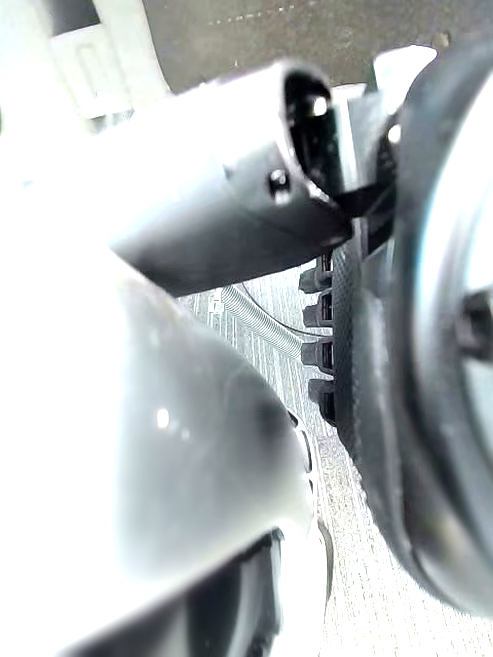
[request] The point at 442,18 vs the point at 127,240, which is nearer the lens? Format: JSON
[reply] {"estimate": "point at 127,240"}
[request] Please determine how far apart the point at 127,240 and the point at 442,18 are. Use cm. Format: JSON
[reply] {"estimate_cm": 21.4}
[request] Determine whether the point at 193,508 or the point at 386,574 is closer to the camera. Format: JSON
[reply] {"estimate": "point at 193,508"}
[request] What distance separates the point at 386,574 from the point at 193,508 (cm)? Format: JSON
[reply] {"estimate_cm": 57.1}
